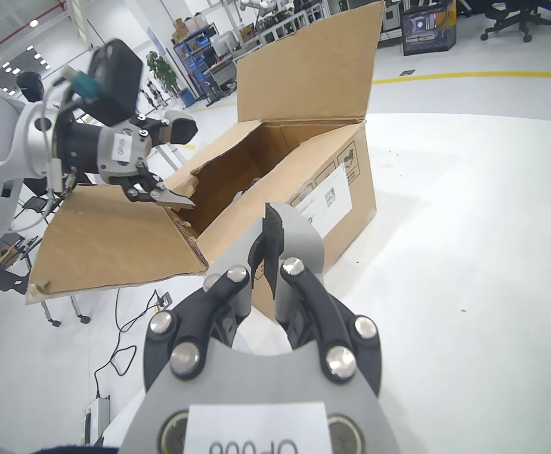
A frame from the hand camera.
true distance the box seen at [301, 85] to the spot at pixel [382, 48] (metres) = 3.478
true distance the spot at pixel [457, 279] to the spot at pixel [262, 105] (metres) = 0.399
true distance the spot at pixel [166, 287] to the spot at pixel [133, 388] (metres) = 0.562
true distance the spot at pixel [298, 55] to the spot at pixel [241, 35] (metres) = 5.835
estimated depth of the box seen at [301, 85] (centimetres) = 30.3
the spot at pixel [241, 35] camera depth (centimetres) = 452.7
